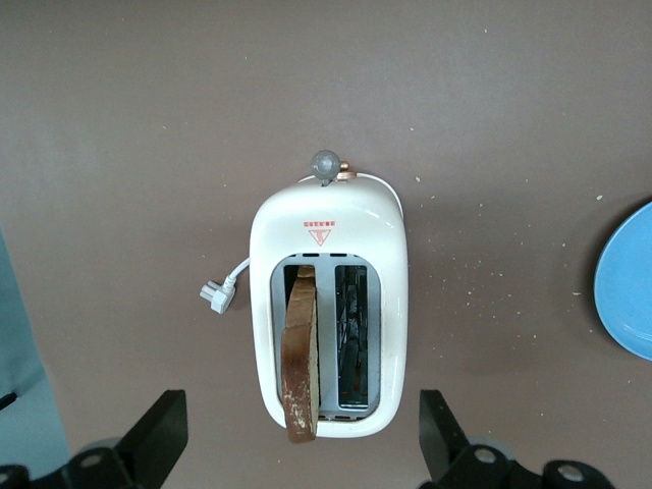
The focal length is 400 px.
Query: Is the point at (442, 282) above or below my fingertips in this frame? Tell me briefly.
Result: The point at (442, 282) appears above the fingertips in the frame.
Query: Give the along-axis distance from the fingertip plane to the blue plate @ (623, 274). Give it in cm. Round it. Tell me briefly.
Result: The approach-axis offset between the TCP and the blue plate @ (623, 274) is 27 cm.
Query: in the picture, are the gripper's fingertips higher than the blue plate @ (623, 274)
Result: No.
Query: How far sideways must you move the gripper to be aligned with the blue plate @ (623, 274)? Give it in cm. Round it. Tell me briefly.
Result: The TCP must translate sideways to align with the blue plate @ (623, 274), by 34 cm right.
